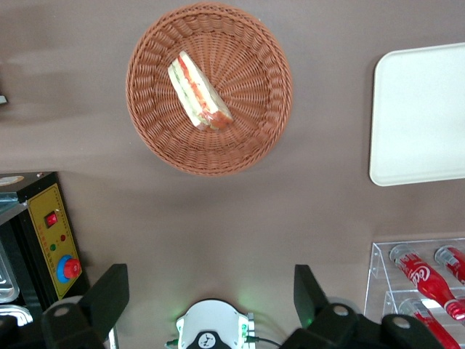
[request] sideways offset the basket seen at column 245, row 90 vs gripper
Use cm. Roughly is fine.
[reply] 4 centimeters right.
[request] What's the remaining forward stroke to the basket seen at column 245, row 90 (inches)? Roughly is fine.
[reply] Approximately 16 inches.
